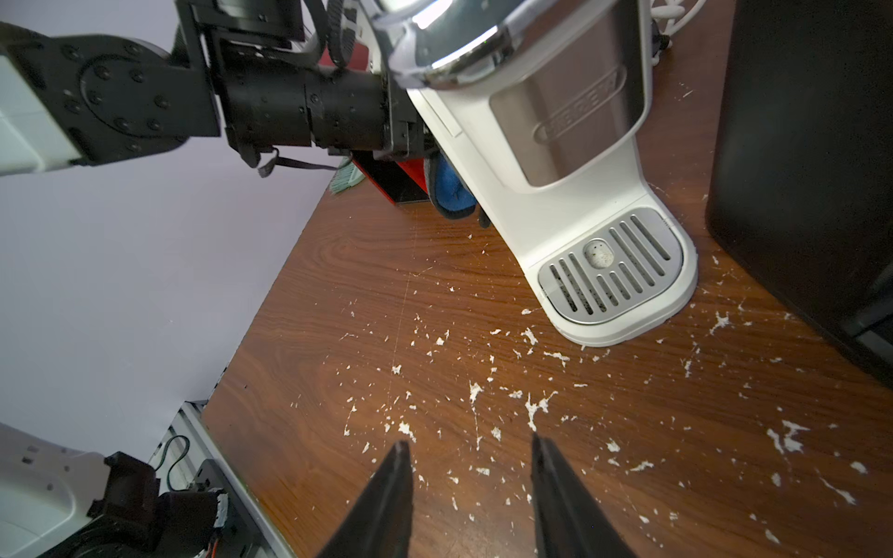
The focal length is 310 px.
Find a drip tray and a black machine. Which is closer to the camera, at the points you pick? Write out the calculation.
Drip tray: pixel (621, 266), depth: about 23.9 cm
Black machine: pixel (801, 190), depth: about 14.7 cm
Comparison: 14.7 < 23.9
Closer to the camera: black machine
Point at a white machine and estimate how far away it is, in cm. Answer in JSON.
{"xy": [522, 78], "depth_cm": 12.6}
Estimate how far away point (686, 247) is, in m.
0.221
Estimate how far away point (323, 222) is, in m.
0.630
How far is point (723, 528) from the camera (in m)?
0.170
